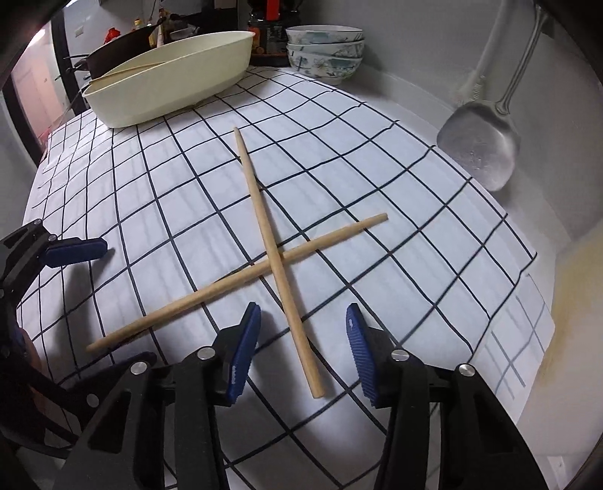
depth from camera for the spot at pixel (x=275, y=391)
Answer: That's 10.6 centimetres.
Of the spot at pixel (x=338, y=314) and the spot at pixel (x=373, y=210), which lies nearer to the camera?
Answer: The spot at pixel (x=338, y=314), by the look of it.
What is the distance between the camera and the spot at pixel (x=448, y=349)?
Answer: Approximately 11.7 centimetres.
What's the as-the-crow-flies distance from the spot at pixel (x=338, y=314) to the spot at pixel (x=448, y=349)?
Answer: Roughly 7.7 centimetres.
